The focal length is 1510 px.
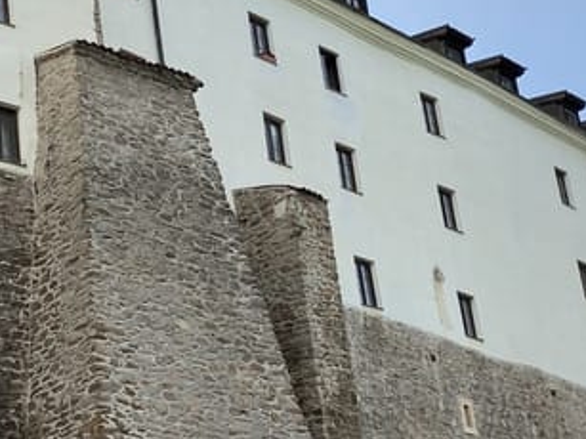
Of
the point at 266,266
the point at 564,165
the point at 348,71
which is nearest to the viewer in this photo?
the point at 266,266

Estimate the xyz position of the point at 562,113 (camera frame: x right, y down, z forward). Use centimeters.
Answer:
(685, -276, 4001)

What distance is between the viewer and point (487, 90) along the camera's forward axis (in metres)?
35.4

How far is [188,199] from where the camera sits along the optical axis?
21457 mm

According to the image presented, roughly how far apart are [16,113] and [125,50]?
10.6ft

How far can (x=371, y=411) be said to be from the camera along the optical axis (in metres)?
26.9

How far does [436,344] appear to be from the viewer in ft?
97.5

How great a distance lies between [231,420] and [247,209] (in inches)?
235

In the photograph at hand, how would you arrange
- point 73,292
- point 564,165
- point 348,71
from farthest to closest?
point 564,165 → point 348,71 → point 73,292

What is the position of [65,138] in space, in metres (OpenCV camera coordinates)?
(-3.11, -1.10, 20.54)

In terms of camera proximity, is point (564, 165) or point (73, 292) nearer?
point (73, 292)

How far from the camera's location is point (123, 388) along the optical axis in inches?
732

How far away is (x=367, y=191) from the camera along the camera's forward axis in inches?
1158

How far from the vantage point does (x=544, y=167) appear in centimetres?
3685

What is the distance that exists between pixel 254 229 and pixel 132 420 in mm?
7000

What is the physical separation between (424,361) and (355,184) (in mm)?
3534

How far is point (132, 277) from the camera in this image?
19695mm

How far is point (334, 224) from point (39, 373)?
9808 millimetres

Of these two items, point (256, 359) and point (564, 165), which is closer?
point (256, 359)

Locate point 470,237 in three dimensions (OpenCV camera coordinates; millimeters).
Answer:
(3640, 352, 32285)

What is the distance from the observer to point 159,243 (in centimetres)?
2046

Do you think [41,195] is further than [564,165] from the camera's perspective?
No

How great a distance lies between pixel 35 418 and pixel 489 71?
69.7 feet
